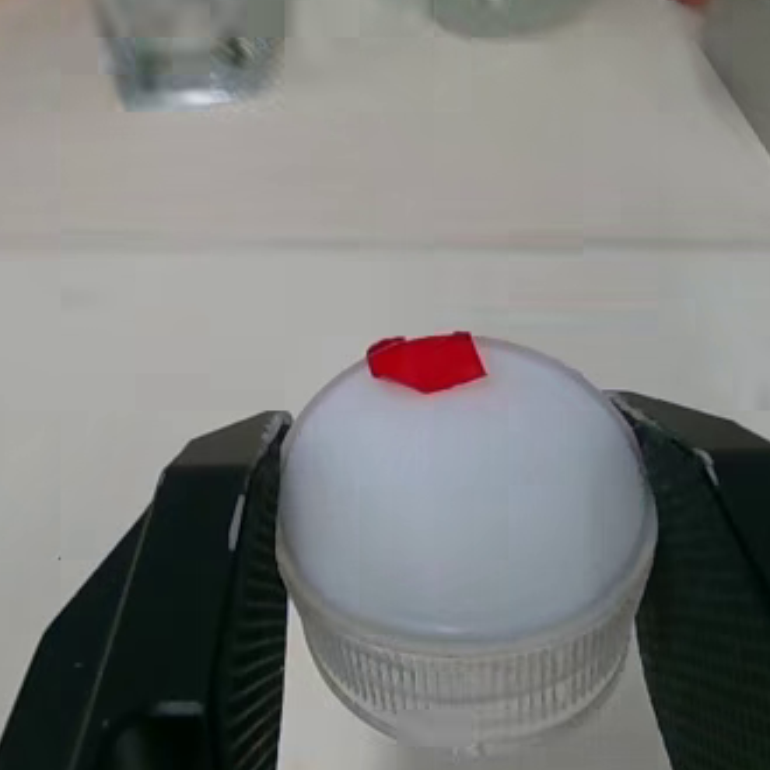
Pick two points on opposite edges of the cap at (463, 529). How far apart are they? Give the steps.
True span: about 3.9 cm
Opposite edges: (425, 744), (497, 342)
Span in the image = sqrt((497 - 425)^2 + (744 - 342)^2) = 408 px
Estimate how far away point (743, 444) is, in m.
0.076
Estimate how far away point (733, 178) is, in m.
0.291
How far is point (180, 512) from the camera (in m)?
0.072
